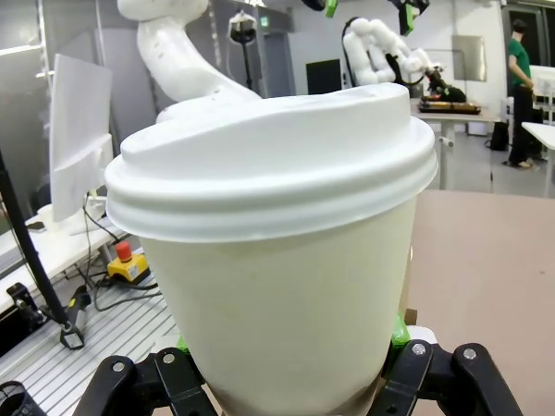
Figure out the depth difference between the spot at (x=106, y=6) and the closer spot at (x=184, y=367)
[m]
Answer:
by 2.94 m
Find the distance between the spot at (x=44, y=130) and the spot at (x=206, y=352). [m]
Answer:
Just about 3.56 m.
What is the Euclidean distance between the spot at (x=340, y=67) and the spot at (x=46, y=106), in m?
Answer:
It's about 2.82 m.
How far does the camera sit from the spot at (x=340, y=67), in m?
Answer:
2.61 m from the camera.
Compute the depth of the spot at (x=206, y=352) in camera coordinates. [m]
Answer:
Estimated at 0.08 m.
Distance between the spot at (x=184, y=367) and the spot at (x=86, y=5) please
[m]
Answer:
The distance is about 4.16 m.
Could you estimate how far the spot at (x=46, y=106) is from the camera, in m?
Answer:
About 2.69 m.
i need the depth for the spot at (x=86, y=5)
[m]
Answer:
It's roughly 2.84 m from the lens.
